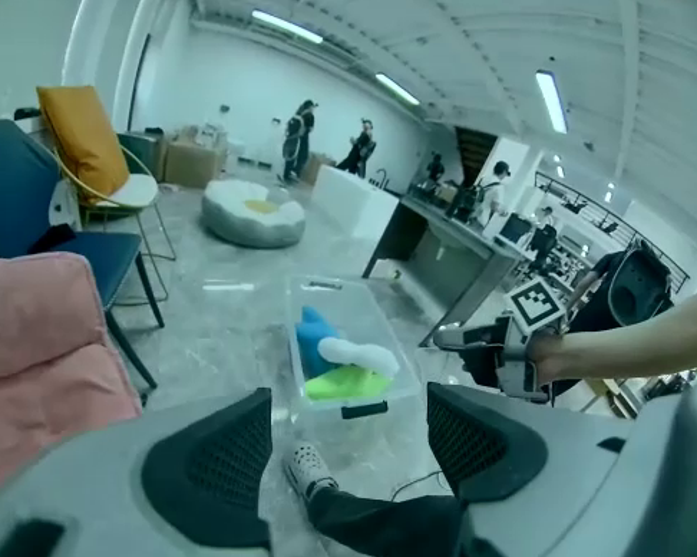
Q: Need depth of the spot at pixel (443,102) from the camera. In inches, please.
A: 150.0 in, roughly.
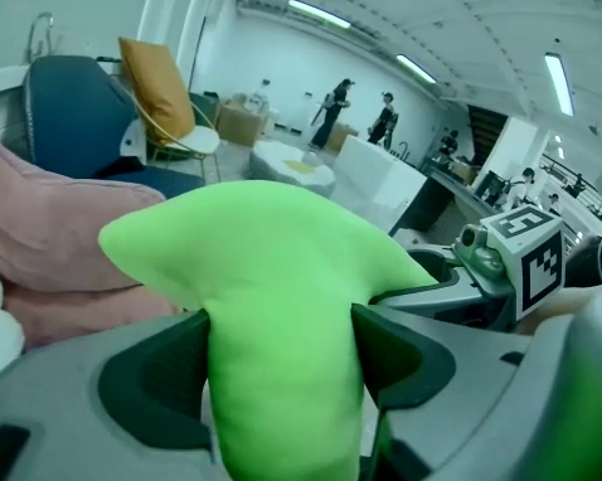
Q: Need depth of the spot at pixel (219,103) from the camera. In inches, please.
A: 77.3 in, roughly.
